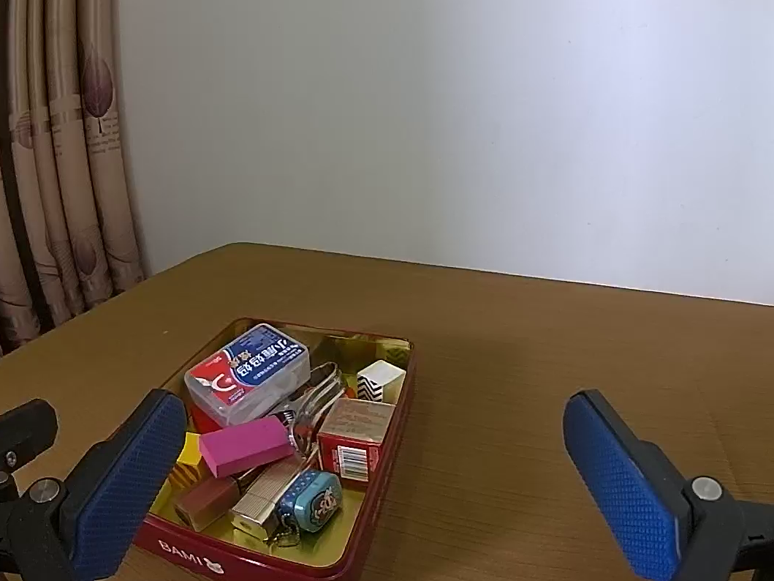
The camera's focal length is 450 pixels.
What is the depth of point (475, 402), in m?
0.389
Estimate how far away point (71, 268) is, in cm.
83.9
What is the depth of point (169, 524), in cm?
20.0
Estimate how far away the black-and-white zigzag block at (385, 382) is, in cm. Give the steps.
Real span ~ 4.0 cm
Edge pixels: (356, 375), (401, 386)
Span in pixels = sqrt((401 - 356)**2 + (386 - 375)**2) = 46 px
Distance from the camera = focal length * real span / span in pixels = 450 * 4.0 / 46 = 39.1 cm
